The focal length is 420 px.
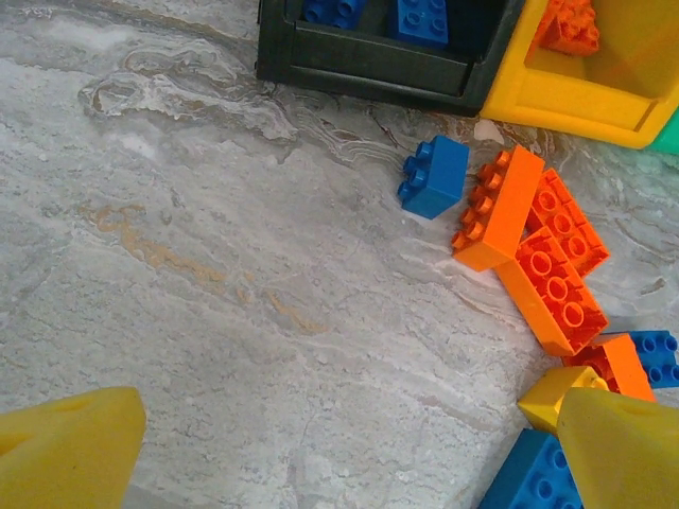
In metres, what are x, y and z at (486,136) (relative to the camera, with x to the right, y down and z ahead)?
(0.089, -0.075, 0.261)

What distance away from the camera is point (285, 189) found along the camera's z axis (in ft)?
0.705

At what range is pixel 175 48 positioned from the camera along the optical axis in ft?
0.712

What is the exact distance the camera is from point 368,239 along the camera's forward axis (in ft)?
0.725

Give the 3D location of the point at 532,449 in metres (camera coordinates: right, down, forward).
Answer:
(0.092, 0.095, 0.202)

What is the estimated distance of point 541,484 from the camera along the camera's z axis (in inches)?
7.63

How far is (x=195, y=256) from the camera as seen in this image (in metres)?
0.194

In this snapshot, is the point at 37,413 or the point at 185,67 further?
the point at 185,67

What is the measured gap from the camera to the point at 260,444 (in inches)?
7.17

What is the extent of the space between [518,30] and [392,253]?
126 mm

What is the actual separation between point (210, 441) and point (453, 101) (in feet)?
0.663

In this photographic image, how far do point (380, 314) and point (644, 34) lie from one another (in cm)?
24.0

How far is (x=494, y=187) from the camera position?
0.220m

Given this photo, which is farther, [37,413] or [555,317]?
[555,317]

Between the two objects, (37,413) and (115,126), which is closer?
(37,413)

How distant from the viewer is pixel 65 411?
0.254ft
